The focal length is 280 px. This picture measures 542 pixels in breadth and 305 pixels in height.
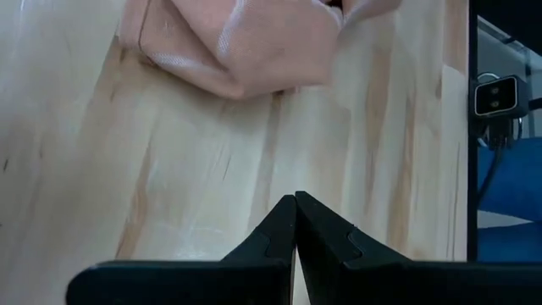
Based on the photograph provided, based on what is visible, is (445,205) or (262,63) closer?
(262,63)

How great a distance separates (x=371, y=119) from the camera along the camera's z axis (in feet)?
0.940

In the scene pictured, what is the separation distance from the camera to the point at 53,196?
0.565ft

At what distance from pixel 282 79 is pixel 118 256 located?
0.552ft

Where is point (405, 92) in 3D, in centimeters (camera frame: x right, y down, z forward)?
(15.2, -7.2, 31.3)

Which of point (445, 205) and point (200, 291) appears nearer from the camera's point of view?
point (200, 291)

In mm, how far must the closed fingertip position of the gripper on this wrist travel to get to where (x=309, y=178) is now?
139

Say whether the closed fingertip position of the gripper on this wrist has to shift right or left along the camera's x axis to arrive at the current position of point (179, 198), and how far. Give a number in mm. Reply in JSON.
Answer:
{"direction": "left", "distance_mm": 79}

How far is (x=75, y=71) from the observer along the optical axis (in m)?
0.187

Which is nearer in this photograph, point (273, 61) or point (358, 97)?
point (273, 61)

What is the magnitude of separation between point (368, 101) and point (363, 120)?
0.024 m

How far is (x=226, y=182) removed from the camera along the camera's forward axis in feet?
0.712

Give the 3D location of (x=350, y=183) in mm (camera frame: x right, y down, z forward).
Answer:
(74, 27, 264)

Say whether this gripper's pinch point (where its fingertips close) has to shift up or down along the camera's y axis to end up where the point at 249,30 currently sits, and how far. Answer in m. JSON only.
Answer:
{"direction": "up", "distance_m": 0.105}

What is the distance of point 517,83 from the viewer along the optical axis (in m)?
0.321

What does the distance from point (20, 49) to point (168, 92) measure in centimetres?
9.2

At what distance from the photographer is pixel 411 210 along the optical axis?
0.290 metres

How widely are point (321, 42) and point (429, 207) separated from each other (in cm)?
21.9

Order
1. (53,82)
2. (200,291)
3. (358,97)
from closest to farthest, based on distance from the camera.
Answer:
(200,291) < (53,82) < (358,97)

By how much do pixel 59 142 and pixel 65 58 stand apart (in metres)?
0.059

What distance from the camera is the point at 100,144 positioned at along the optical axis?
187mm

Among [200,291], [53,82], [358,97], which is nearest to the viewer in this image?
[200,291]

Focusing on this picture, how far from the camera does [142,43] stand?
199 millimetres

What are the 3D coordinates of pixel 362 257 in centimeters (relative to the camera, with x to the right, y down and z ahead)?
(1.9, 2.1, 5.7)

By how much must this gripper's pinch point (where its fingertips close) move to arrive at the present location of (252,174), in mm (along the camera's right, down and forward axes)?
(-27, -3, 117)

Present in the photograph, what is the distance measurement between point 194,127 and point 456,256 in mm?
314

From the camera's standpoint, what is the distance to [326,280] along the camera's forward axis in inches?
2.67
